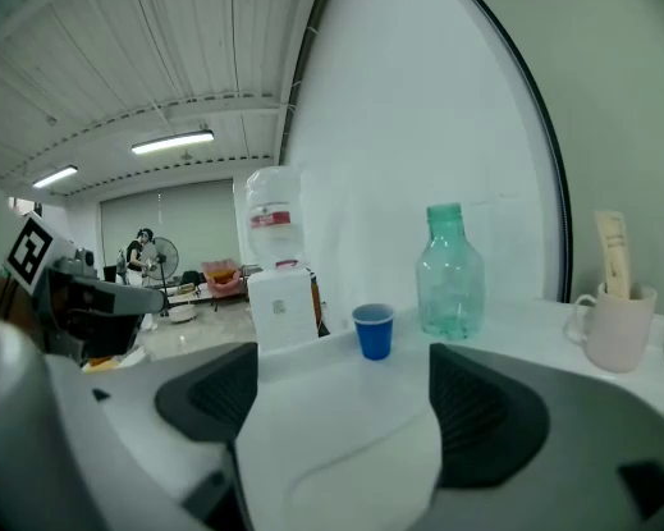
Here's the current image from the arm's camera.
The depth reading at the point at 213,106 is 5.8 feet.
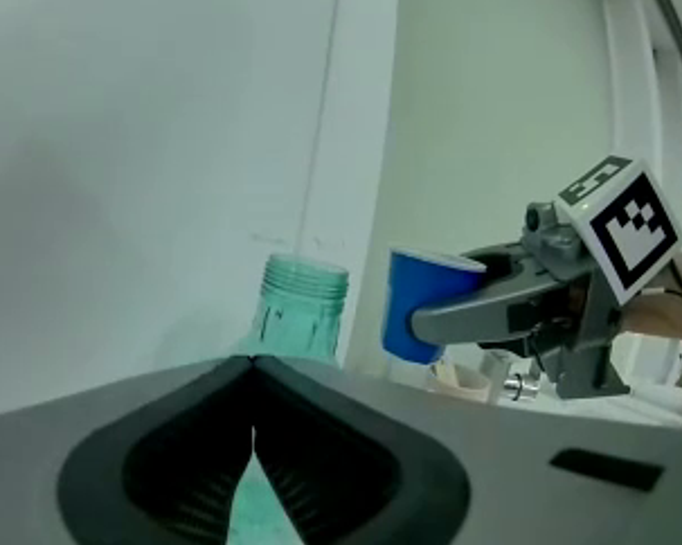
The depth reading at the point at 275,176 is 1.1 feet.
